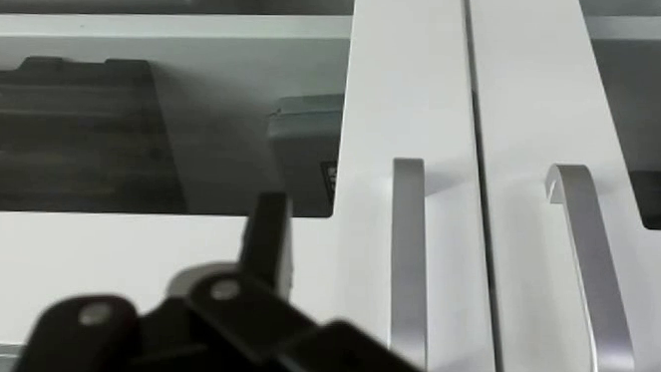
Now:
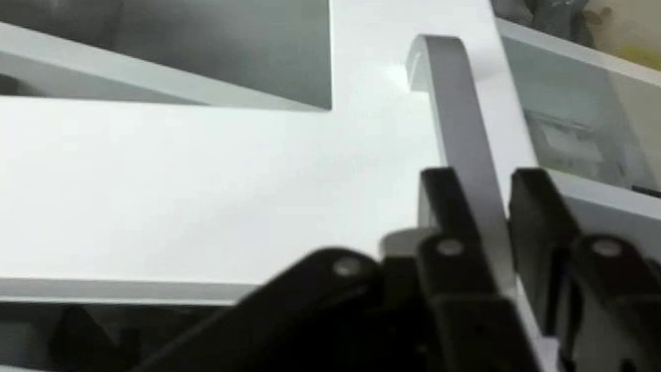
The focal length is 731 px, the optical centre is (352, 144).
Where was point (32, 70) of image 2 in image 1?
[156, 48]
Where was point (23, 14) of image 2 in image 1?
[163, 14]
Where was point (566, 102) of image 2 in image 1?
out of view
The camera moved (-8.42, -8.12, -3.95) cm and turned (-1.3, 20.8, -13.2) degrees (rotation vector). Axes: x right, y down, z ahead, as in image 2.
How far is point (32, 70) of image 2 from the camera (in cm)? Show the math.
In image 1: (156, 48)
Lens distortion: small
Corrected for the turn = (156, 48) rotated by (1.3, -20.8, 13.2) degrees = (-137, -73)
Shift in x = -137 − 32 = -169 px
Pixels from centre = -137 − 352 = -489 px
Depth = (focal length × move right − pixels from centre × move ahead) / shift = (731 × (-8.42) − (-489) × (-3.95)) / (-169) = (-6155.02 − 1931.55) / (-169) = -8086.57 / (-169) = 47.8 cm
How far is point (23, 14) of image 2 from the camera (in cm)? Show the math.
In image 1: (163, 14)
Lens distortion: small
Corrected for the turn = (163, 14) rotated by (1.3, -20.8, 13.2) degrees = (-118, -109)
Shift in x = -118 − 23 = -141 px
Pixels from centre = -118 − 352 = -470 px
Depth = (focal length × move right − pixels from centre × move ahead) / shift = (731 × (-8.42) − (-470) × (-3.95)) / (-141) = (-6155.02 − 1856.5) / (-141) = -8011.52 / (-141) = 56.8 cm
